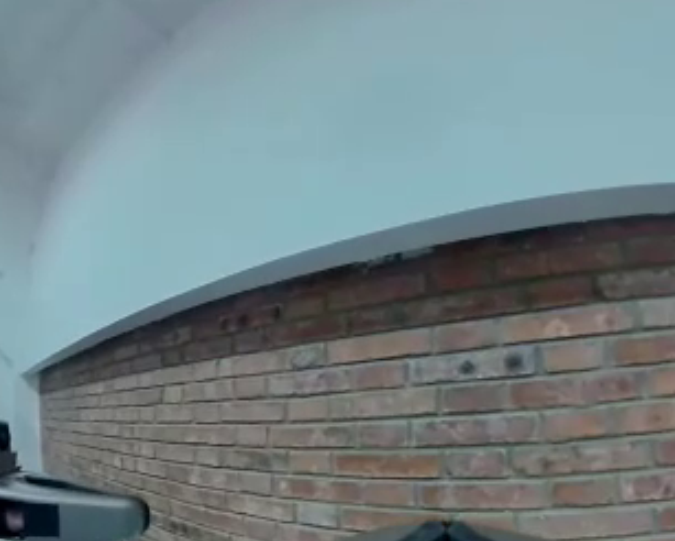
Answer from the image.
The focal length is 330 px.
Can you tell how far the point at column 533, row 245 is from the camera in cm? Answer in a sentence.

Looking through the camera, the point at column 533, row 245 is about 53.1 centimetres away.

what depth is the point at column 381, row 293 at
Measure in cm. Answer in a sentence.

The camera depth at the point at column 381, row 293 is 67.2 centimetres.

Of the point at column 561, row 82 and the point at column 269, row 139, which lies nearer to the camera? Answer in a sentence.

Looking at the point at column 561, row 82 and the point at column 269, row 139, what sits nearer the lens is the point at column 561, row 82.

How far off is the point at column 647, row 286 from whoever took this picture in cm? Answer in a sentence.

The estimated depth of the point at column 647, row 286 from the camera is 39.6 centimetres.

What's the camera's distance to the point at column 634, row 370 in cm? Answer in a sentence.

Seen from the camera, the point at column 634, row 370 lies at a depth of 36.5 centimetres.

